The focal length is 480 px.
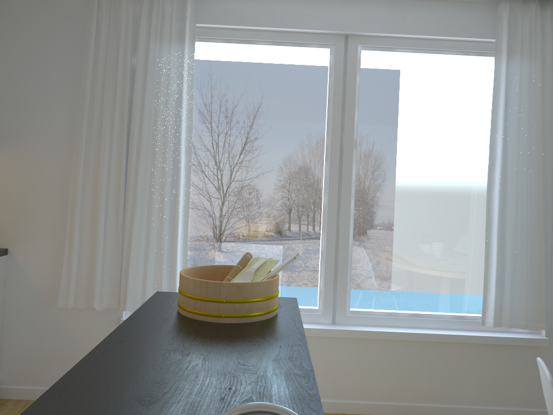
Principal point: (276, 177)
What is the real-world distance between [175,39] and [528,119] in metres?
2.31

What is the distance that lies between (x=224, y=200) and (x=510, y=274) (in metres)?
1.87

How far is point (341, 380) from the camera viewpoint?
3071 millimetres

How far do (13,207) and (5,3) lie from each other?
1327 mm

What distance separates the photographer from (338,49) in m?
3.18

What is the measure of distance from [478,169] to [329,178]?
1.01m

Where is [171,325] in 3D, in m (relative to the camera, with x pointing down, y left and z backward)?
(0.49, 0.34, -1.57)

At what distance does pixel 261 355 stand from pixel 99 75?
2.33 m

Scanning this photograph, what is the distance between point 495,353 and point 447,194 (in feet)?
3.48

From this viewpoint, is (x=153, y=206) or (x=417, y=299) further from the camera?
(x=417, y=299)

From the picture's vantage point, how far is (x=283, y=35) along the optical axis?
318 centimetres

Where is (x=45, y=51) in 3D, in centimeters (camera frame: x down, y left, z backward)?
(-82, 150, -310)

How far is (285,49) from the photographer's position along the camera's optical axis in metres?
3.21

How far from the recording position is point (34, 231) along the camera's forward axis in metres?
3.07

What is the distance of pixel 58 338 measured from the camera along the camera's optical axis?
3.06 m

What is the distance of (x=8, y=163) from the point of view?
308 centimetres

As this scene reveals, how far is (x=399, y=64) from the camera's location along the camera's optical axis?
3221mm

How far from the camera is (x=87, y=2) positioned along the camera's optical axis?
311cm

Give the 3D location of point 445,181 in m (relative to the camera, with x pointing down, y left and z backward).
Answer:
(0.03, -1.14, -3.20)

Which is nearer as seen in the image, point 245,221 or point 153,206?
point 153,206
